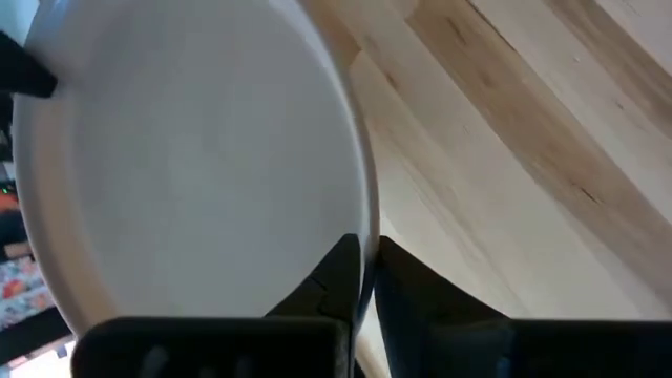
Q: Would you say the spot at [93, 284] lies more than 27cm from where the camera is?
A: no
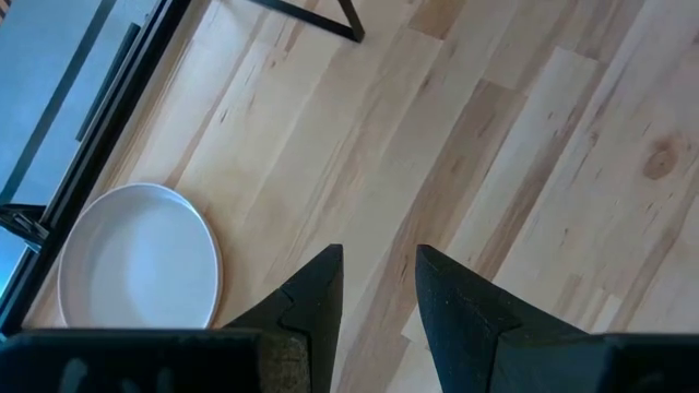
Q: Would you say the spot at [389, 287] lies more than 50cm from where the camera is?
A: no
